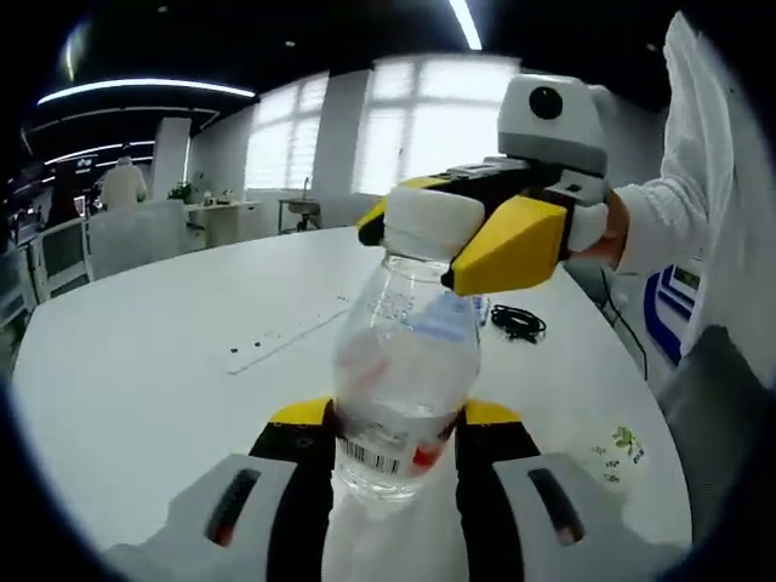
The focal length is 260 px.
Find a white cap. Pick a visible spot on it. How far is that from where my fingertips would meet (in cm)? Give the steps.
Where the fingertips would meet: pixel (390, 387), depth ≈ 12.4 cm
White cap: pixel (429, 224), depth ≈ 7.2 cm
Forward = object depth − fingertip depth = 7.2 − 12.4 = -5.2 cm
Right of the fingertips ≈ 1.2 cm
Down from the fingertips ≈ -6.9 cm
Straight-line distance = √(forward² + right² + down²) = √((-5.2)² + 1.2² + (-6.9)²) = 8.7 cm
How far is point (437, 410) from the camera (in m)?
0.076
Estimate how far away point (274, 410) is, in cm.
20.6
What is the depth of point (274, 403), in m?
0.214
